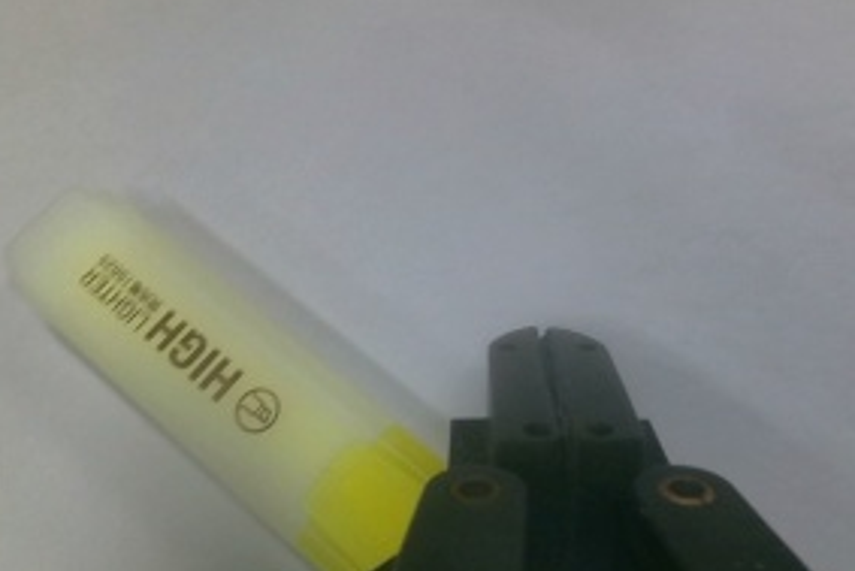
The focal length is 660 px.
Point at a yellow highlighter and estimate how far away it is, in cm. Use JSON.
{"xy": [288, 430], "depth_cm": 10.9}
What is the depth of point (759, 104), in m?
0.132
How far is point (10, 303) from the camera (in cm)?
13.2
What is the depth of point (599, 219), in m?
0.126
